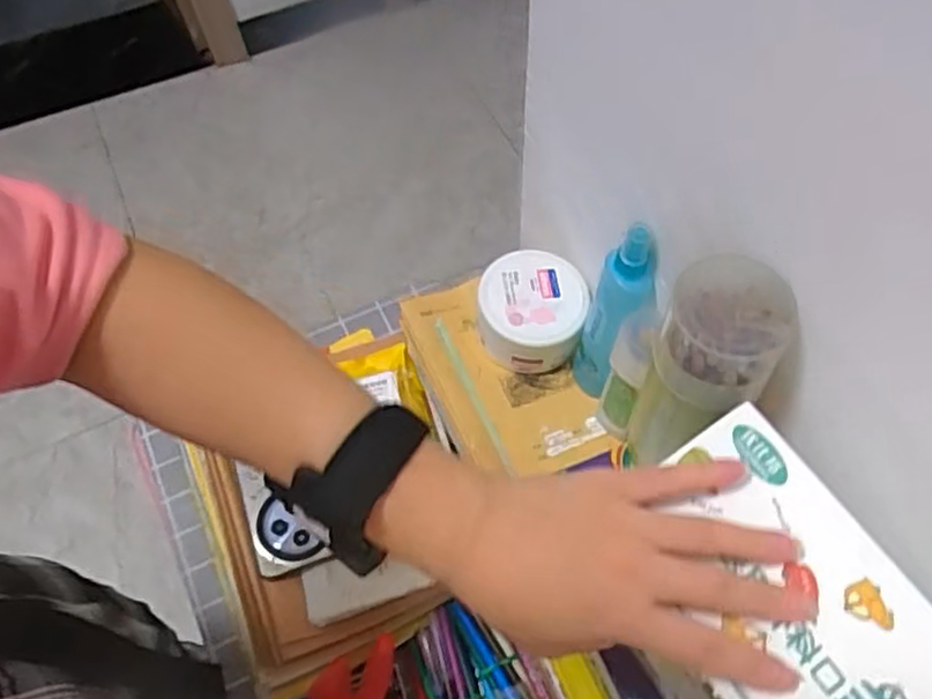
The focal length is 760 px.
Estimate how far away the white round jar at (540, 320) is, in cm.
66.0
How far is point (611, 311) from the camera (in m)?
0.56
